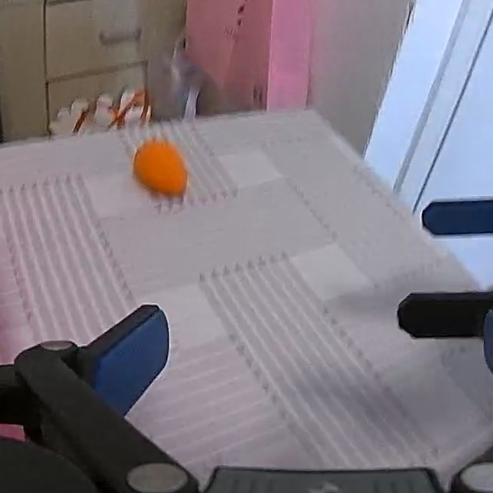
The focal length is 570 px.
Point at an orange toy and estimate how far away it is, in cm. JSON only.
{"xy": [161, 168], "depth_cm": 45.0}
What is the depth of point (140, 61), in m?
1.265
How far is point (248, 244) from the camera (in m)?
0.446
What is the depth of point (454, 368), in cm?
39.6
